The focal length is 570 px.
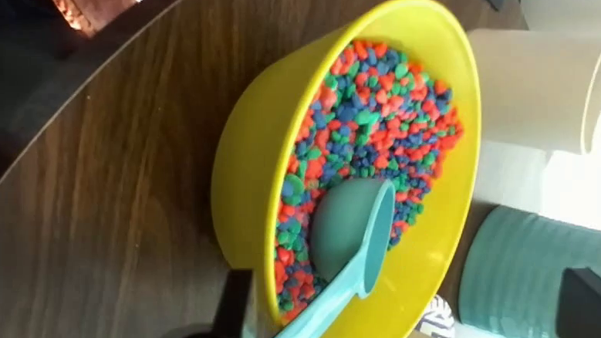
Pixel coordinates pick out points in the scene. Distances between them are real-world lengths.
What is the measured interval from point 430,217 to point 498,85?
0.366ft

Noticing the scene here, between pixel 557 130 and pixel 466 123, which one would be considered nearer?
pixel 466 123

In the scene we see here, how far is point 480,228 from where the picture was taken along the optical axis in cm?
57.0

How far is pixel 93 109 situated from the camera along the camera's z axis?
21.3 cm

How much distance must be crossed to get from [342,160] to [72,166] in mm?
131

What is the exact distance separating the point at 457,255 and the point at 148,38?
0.40 metres

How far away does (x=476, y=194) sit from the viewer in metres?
0.55

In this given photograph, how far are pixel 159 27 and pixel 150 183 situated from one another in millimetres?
63

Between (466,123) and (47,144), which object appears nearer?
(47,144)

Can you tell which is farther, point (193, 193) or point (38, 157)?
point (193, 193)

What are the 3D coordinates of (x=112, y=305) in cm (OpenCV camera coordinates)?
(-8.0, 5.8, 23.6)

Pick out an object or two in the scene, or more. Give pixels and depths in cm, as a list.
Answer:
- blue ladle (344,232): 27.0 cm

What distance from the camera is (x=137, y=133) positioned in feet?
0.76

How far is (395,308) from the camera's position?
1.095 feet

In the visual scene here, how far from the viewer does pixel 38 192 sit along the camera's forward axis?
202 mm

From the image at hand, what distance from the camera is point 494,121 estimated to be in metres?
0.41

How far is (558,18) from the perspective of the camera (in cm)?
177.2

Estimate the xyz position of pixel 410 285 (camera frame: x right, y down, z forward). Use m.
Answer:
(0.068, 0.072, 0.343)
